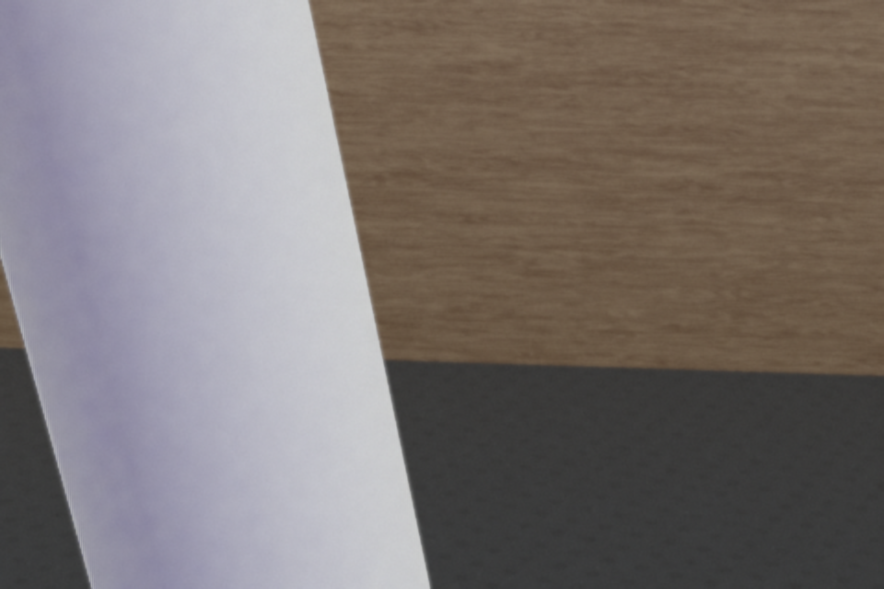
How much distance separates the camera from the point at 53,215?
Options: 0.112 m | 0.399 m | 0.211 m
0.399 m
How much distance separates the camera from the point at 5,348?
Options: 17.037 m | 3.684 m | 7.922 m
3.684 m
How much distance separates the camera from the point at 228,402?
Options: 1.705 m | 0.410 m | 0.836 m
0.410 m
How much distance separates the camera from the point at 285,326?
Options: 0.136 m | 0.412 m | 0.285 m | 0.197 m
0.412 m
